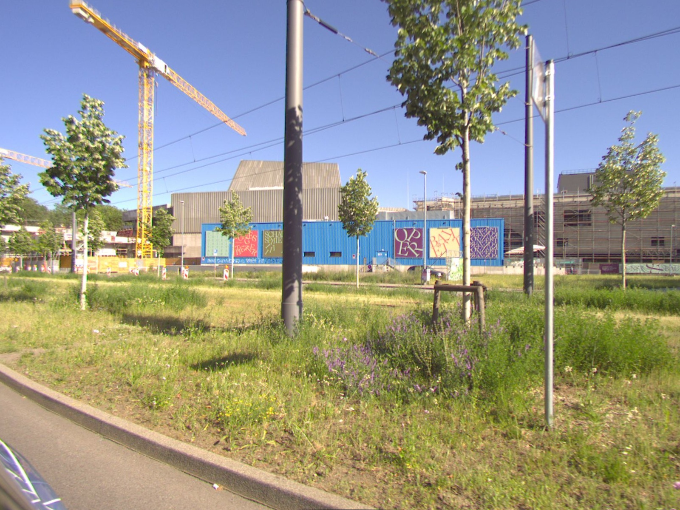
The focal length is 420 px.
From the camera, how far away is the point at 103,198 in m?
12.2

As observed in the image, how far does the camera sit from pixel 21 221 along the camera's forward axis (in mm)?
19432

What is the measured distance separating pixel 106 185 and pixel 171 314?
4602mm

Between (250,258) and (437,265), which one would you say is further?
(250,258)

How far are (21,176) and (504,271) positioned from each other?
181ft

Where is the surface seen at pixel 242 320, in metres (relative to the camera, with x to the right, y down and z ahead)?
(-2.44, 1.60, 10.75)

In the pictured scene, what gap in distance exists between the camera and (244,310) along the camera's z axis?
1239 cm

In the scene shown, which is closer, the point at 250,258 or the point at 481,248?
the point at 481,248

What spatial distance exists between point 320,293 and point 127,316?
885cm

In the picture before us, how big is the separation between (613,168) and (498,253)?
48.8m

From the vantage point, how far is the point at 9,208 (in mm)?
18917

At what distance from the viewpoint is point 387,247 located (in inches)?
2525

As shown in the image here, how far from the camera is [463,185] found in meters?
5.38

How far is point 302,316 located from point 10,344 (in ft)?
19.7

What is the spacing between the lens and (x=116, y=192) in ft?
39.6

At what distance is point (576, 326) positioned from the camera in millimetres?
4797

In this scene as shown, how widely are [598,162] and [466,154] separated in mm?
11495

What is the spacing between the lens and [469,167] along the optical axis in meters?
5.29

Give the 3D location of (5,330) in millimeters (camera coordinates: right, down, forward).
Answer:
(-6798, 1482, 8869)

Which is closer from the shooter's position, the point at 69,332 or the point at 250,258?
the point at 69,332

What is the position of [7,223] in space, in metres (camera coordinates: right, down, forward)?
(-14.58, -1.36, 19.12)

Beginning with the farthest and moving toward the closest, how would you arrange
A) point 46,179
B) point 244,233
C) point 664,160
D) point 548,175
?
point 244,233, point 664,160, point 46,179, point 548,175

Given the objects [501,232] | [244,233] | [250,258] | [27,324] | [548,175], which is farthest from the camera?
[250,258]
